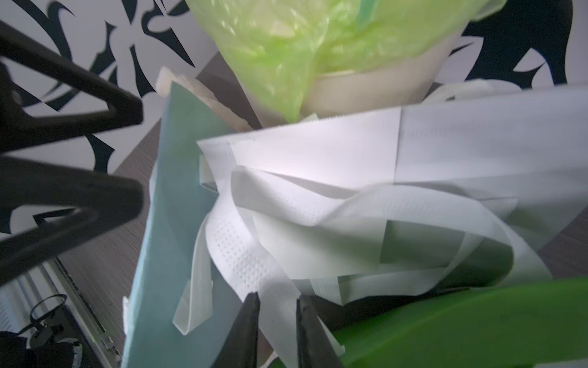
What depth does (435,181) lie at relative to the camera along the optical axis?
0.357 ft

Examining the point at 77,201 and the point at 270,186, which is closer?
the point at 77,201

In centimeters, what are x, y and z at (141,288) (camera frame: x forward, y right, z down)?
(12.6, -8.7, 5.9)

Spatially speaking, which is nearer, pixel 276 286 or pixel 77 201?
pixel 77 201

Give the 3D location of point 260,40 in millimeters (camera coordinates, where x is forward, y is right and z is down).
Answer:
(123, -14, -81)

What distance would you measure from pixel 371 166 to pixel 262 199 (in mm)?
63

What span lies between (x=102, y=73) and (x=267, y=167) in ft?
1.92

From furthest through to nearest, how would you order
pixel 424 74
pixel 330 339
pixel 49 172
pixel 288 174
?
1. pixel 424 74
2. pixel 288 174
3. pixel 330 339
4. pixel 49 172

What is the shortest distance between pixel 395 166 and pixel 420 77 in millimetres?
80

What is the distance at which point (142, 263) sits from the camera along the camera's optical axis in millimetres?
131

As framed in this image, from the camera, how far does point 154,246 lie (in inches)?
5.43

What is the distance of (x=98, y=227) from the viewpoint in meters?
0.08

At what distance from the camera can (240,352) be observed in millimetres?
62

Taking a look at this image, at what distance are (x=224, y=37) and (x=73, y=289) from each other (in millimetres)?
540

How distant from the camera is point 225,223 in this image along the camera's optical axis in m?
0.10

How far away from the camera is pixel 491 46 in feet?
1.16

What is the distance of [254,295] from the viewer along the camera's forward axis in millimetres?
90

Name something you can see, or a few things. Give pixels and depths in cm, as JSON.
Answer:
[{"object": "white ribbon handle", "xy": [241, 251], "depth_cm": 10.0}, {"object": "white bag", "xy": [446, 143], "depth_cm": 10.2}]
